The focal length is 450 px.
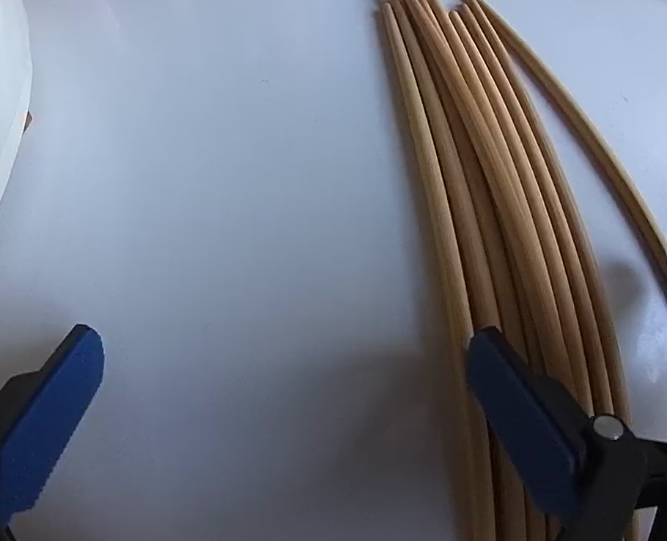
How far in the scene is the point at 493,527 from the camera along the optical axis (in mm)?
110

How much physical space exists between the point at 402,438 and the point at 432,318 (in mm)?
36

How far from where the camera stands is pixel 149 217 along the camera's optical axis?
13.9 centimetres

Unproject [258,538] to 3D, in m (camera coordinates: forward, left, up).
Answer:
(0.109, 0.018, -0.077)

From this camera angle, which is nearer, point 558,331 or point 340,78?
point 558,331

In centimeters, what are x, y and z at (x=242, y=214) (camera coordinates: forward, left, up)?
(14.1, 2.9, 1.8)

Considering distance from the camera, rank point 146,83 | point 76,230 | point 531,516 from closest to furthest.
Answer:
point 531,516
point 76,230
point 146,83

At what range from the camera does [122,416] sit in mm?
118

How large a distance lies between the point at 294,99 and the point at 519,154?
0.279ft

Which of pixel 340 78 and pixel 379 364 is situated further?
pixel 340 78

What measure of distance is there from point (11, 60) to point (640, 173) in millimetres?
252

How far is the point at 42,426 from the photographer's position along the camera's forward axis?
74 mm

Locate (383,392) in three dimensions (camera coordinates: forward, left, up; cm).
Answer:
(12.5, -1.5, -3.5)

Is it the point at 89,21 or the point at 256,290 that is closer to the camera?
the point at 256,290

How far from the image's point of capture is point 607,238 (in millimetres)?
145

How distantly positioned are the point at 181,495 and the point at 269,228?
0.087 metres

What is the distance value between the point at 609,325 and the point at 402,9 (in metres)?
0.151

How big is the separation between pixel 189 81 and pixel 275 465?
14.2 centimetres

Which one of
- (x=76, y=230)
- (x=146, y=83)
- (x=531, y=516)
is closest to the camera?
(x=531, y=516)

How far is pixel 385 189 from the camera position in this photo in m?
0.146

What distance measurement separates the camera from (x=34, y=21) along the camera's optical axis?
17.2 cm

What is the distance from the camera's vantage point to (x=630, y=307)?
13.6 cm

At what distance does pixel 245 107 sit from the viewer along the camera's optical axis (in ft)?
0.509
